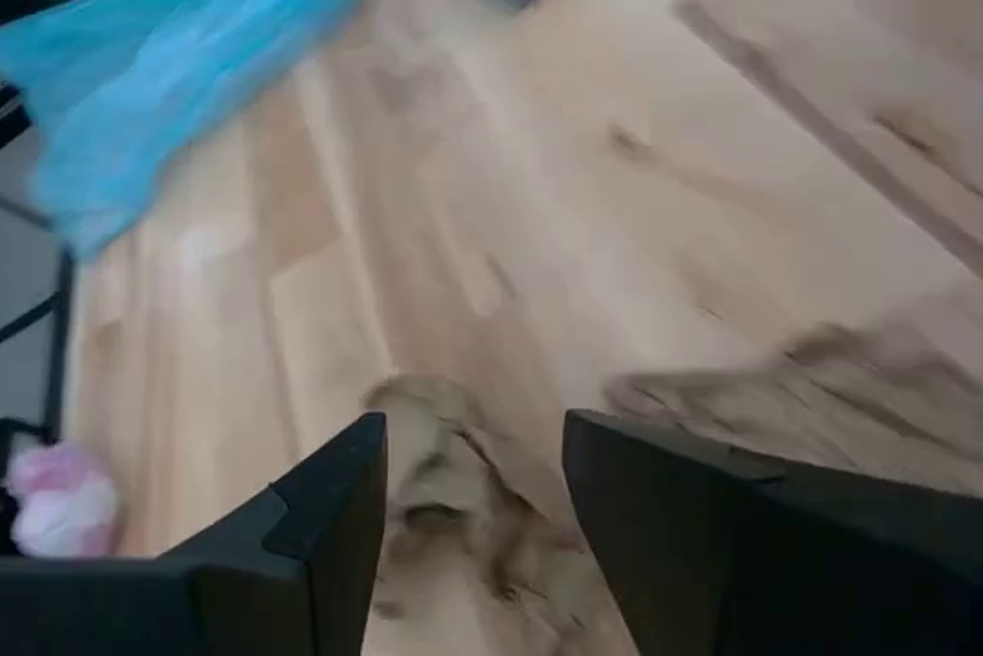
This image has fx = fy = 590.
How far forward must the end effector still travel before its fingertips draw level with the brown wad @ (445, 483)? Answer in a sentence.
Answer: Along the gripper's pointing direction, the brown wad @ (445, 483) lies ahead of the fingertips by 5.2 cm.
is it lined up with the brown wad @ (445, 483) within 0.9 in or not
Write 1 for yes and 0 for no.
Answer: 0
